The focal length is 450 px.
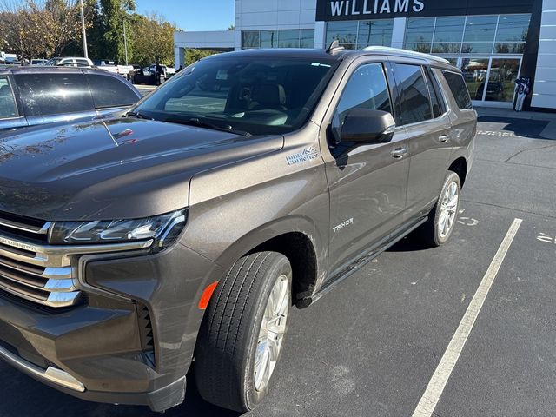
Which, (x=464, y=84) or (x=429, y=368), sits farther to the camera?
(x=464, y=84)

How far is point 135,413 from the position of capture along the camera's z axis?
8.02 feet

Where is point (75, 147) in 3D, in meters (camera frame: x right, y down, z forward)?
(-1.09, -0.33, 2.39)

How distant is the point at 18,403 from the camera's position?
8.15 feet

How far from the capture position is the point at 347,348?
308 centimetres

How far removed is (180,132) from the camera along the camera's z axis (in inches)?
106

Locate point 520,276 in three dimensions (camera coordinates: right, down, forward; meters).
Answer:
(2.33, 0.65, 4.27)

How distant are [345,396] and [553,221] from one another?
15.5ft

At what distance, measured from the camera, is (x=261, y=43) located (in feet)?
104

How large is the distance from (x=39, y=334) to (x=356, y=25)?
27.6 metres

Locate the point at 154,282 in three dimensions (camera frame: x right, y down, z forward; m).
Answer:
(-0.49, 0.29, 1.77)

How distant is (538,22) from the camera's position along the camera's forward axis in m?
21.4

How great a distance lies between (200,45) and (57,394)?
147ft

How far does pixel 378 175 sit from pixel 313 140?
2.56 ft

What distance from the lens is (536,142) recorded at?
43.2ft

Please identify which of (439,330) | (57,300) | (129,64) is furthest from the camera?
(129,64)

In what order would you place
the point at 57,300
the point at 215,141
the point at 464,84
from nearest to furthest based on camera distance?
the point at 57,300 → the point at 215,141 → the point at 464,84

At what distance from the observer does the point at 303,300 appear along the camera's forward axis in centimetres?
286

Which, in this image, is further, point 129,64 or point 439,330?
point 129,64

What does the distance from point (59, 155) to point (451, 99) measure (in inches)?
153

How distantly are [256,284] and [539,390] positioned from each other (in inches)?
75.7

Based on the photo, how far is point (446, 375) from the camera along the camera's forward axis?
2.82 metres

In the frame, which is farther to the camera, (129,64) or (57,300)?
(129,64)
